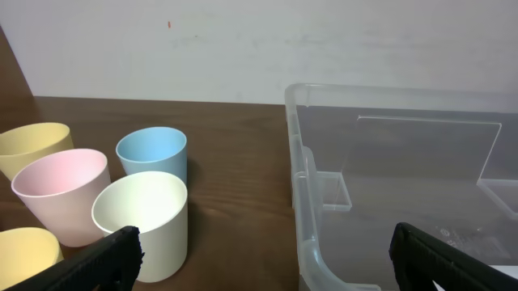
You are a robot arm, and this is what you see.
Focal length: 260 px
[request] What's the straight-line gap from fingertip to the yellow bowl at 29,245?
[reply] About 210 mm.
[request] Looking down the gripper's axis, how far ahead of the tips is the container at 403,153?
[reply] About 256 mm.
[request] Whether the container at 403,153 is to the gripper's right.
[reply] Yes.
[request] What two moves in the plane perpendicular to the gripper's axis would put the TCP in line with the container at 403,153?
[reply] Right 201 mm, down 99 mm.
